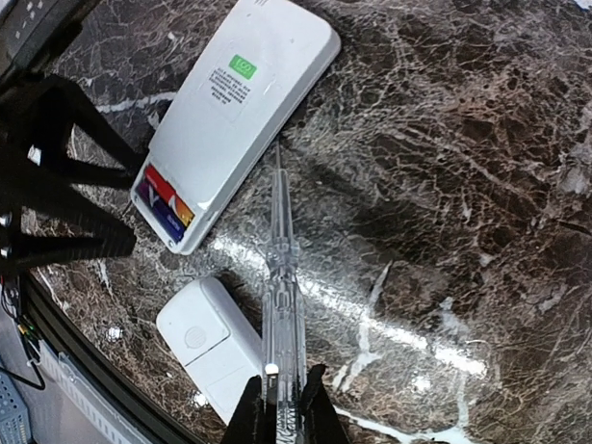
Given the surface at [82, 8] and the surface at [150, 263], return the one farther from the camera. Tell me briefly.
Looks like the surface at [150, 263].
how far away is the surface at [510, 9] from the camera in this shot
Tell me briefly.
Around 10.1 cm.
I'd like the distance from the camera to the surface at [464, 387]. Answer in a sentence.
I'd estimate 12.7 cm.
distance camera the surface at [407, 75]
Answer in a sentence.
The surface at [407, 75] sits about 12.4 cm away.
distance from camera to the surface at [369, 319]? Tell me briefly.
14.3 cm, roughly.
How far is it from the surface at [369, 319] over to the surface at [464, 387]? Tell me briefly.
Around 5.8 cm.
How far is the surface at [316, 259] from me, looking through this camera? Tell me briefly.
15.0 cm, roughly.
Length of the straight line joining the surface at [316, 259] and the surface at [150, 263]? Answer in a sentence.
My estimate is 11.1 cm.
